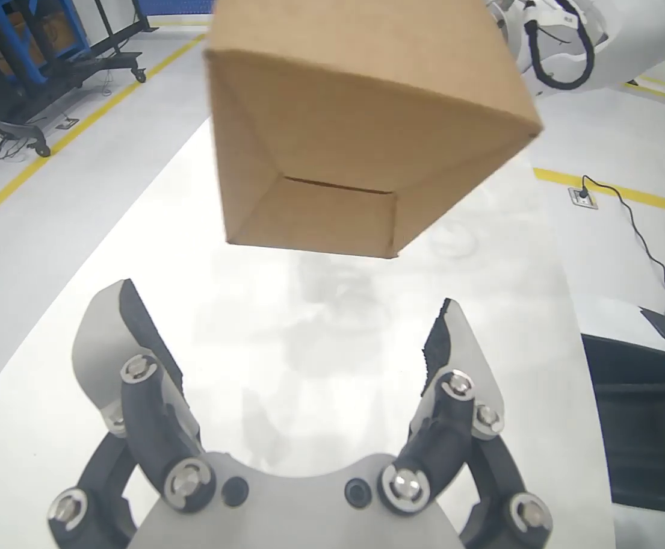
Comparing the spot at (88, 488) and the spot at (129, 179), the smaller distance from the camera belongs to the spot at (88, 488).
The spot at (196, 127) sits 165.4 centimeters from the camera.
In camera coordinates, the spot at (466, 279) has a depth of 37.1 centimeters.
